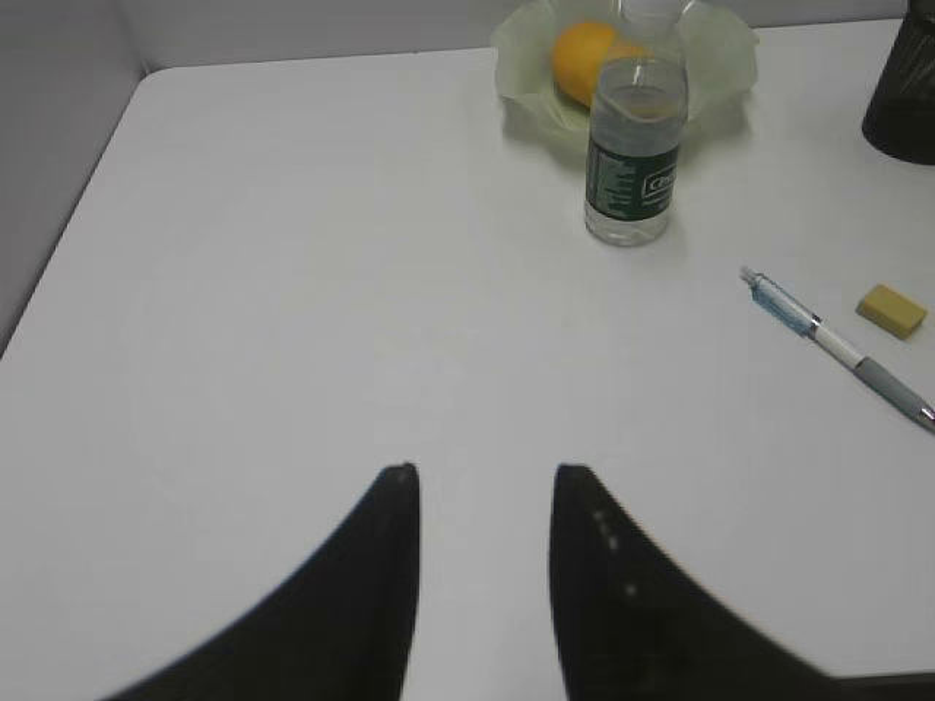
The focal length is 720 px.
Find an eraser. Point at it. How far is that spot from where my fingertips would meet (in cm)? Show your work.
Where the fingertips would meet: at (480, 514), depth ≈ 12.0 cm
Eraser: at (891, 308), depth ≈ 43.8 cm
Forward = object depth − fingertip depth = 43.8 − 12.0 = 31.8 cm
Right of the fingertips ≈ 25.4 cm
Down from the fingertips ≈ -4.2 cm
Distance = √(forward² + right² + down²) = √(31.8² + 25.4² + (-4.2)²) = 40.9 cm
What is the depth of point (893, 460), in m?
0.383
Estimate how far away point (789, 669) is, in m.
0.066
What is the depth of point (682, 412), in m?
0.409
